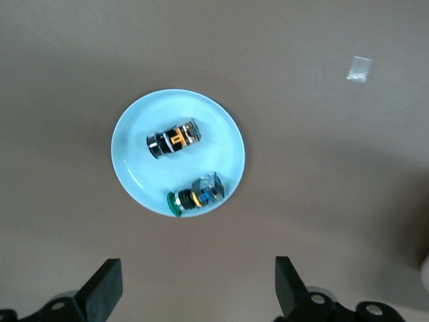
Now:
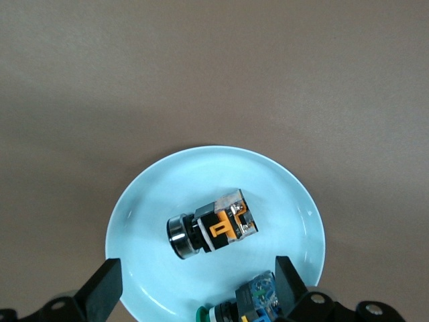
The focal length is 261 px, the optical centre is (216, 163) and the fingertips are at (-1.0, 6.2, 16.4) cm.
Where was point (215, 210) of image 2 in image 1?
[174, 128]
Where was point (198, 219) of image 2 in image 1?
[163, 133]
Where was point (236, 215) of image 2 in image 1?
[186, 131]
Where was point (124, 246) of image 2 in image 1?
[122, 153]
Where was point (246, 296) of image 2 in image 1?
[197, 183]
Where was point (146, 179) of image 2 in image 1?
[133, 110]
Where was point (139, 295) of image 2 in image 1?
[133, 183]
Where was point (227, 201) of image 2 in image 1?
[182, 123]
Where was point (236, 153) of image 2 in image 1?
[190, 95]
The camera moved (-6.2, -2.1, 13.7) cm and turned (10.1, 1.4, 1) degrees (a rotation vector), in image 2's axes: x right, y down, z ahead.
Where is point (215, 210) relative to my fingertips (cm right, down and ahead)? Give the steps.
In image 1: (174, 128)
Lens distortion: small
With the camera's turn undone = (174, 128) rotated by (-10.1, -1.4, -1) degrees = (168, 175)
Parallax in x = 168 - 215 = -47 px
Pixels from centre = 168 - 216 = -48 px
Depth = (focal length * move right - pixels from centre * move ahead) / parallax = (261 * (-6.2) - (-48) * 13.7) / (-47) = (-1618.2 - (-657.6)) / (-47) = -960.6 / (-47) = 20.4 cm
Right of the camera = (x - centre x) * depth / focal length = (215 - 216) * 20.4 / 261 = -0.1 cm
Down from the camera = (y - centre y) * depth / focal length = (210 - 163) * 20.4 / 261 = 3.7 cm
From the fingertips = (right, down, depth) - fingertips = (-0.1, 3.7, 20.4) - (-1.0, 6.2, 16.4) = (0.9, -2.5, 4.0) cm
Is that point where the fingertips would close? no
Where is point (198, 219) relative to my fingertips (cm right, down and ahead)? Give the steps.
In image 1: (163, 133)
Lens distortion: small
With the camera's turn undone = (163, 133) rotated by (-10.1, -1.4, -1) degrees = (156, 180)
Parallax in x = 156 - 198 = -42 px
Pixels from centre = 156 - 216 = -60 px
Depth = (focal length * move right - pixels from centre * move ahead) / parallax = (261 * (-6.2) - (-60) * 13.7) / (-42) = (-1618.2 - (-822)) / (-42) = -796.2 / (-42) = 19.0 cm
Right of the camera = (x - centre x) * depth / focal length = (198 - 216) * 19.0 / 261 = -1.3 cm
Down from the camera = (y - centre y) * depth / focal length = (219 - 163) * 19.0 / 261 = 4.1 cm
From the fingertips = (right, down, depth) - fingertips = (-1.3, 4.1, 19.0) - (-1.0, 6.2, 16.4) = (-0.3, -2.1, 2.6) cm
Is that point where the fingertips would close? no
